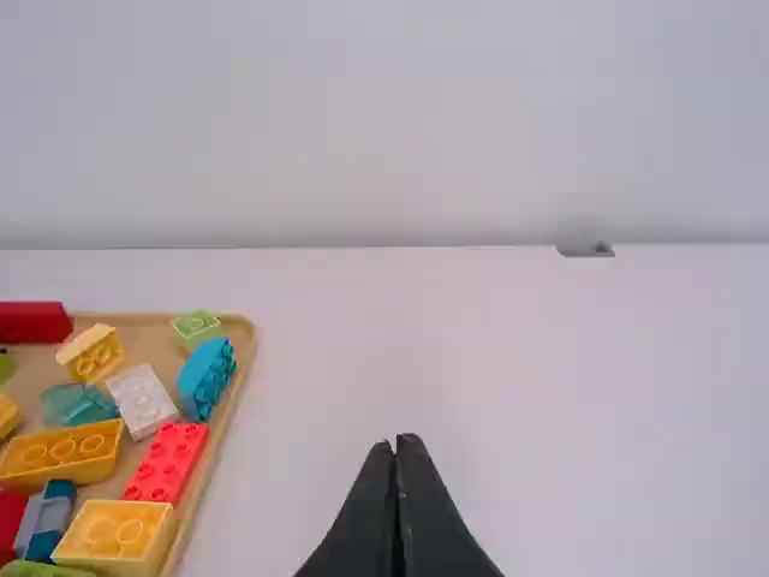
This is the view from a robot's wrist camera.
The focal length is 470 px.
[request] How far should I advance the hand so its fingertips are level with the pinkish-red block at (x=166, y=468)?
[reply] Roughly 142 mm
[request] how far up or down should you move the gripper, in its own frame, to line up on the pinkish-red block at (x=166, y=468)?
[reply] Down 153 mm
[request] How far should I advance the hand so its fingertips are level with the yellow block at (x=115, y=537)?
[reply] Roughly 91 mm
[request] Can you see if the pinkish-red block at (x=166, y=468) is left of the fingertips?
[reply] Yes
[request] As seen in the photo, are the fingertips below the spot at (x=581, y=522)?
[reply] No
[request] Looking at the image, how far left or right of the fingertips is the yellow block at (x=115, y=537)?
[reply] Left 146 mm
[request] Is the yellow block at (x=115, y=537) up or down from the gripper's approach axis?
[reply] Down
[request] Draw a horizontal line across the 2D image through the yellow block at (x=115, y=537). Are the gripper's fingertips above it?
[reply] Yes
